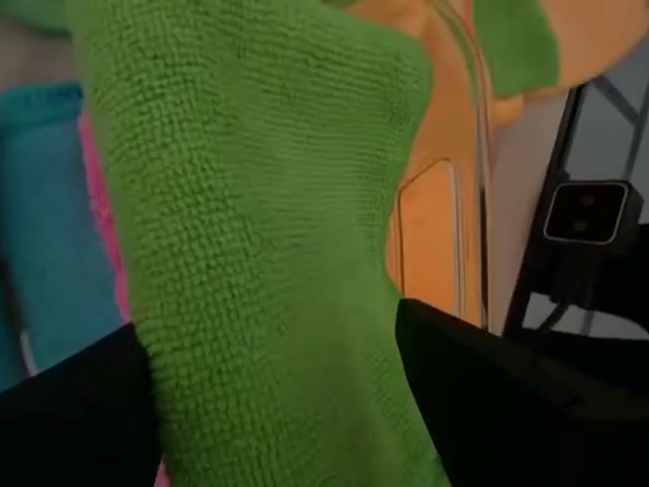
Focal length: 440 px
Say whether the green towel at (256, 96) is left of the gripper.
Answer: yes
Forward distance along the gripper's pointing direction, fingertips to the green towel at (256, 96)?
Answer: Around 1.1 cm forward.
